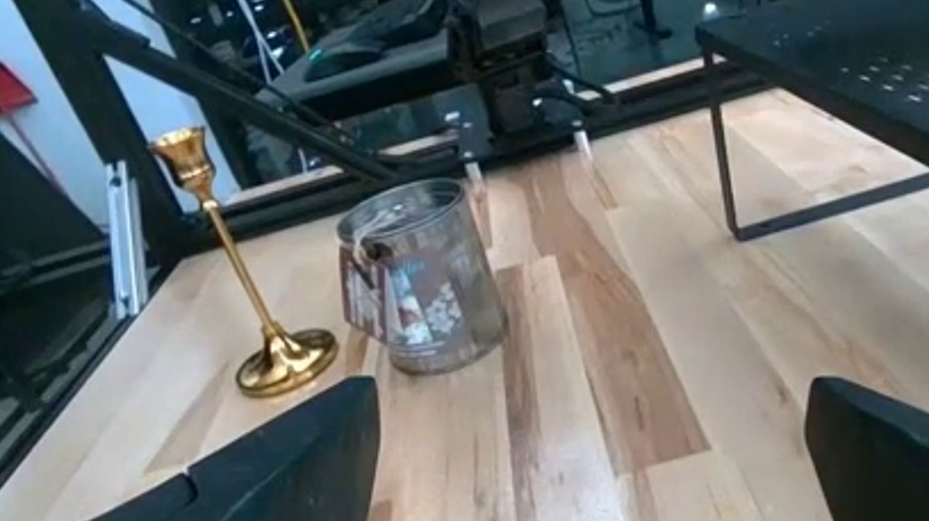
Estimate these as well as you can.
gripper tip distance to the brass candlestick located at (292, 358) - 16 inches
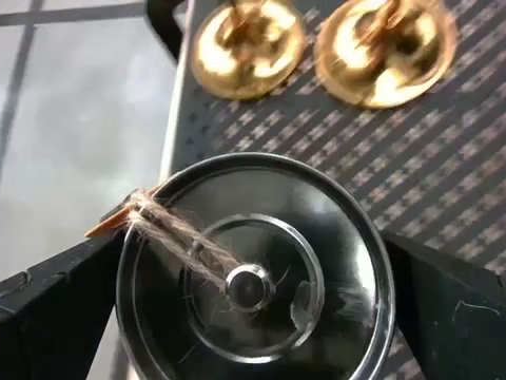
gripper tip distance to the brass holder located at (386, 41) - 5 inches
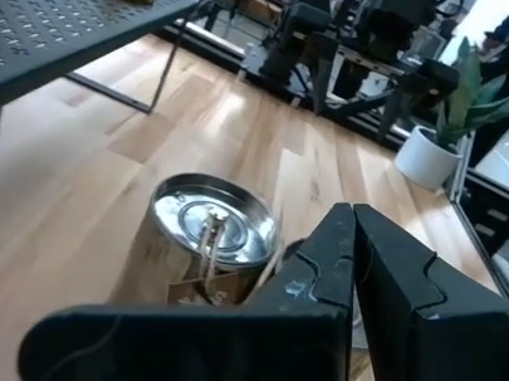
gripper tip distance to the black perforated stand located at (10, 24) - 8 inches
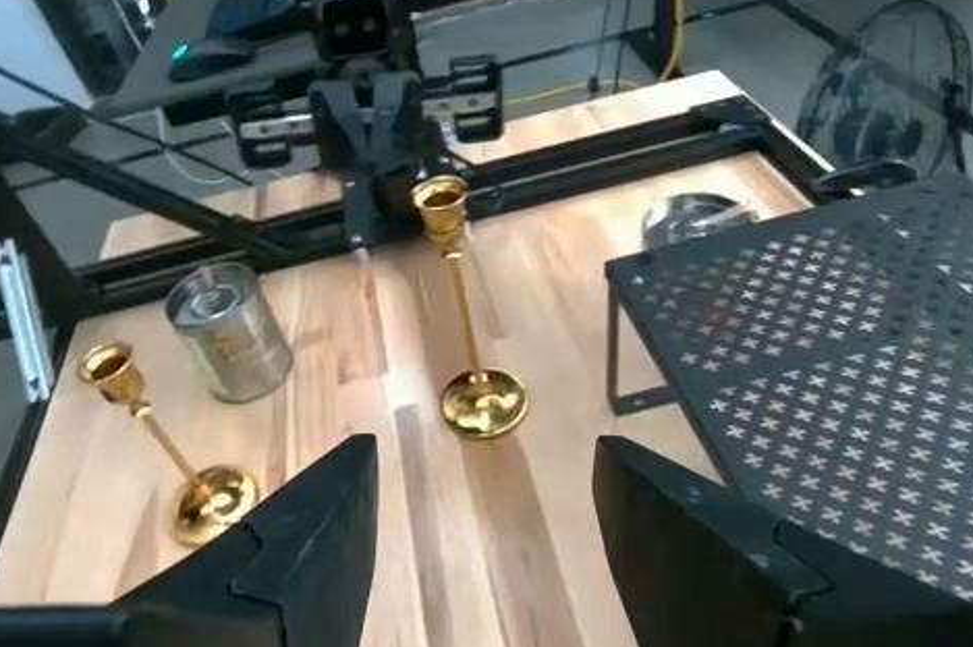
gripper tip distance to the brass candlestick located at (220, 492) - 17 inches
